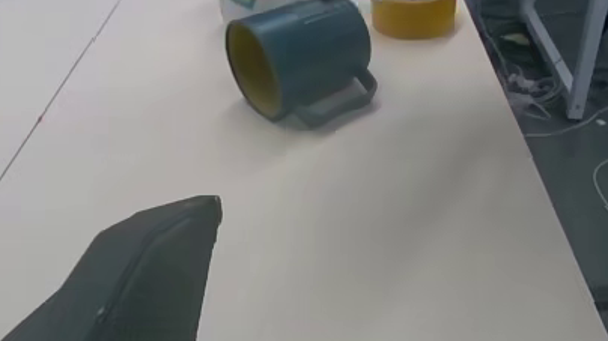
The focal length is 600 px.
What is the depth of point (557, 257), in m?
0.368
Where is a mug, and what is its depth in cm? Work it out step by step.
Position in the image: (300, 53)
Edge pixels: (238, 84), (370, 46)
Size in the image = sqrt((370 - 238)^2 + (84 - 46)^2) = 137 px
Real size ≈ 11.2 cm
Depth = focal length * real size / size in the image = 600 * 11.2 / 137 = 49.1 cm
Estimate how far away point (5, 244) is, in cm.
40.7
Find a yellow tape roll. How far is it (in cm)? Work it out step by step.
Position in the image: (414, 0)
Edge pixels: (372, 3), (455, 3)
Size in the image = 455 - 372 = 83 px
Real size ≈ 8.3 cm
Depth = focal length * real size / size in the image = 600 * 8.3 / 83 = 60.0 cm
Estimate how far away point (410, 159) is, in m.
0.453
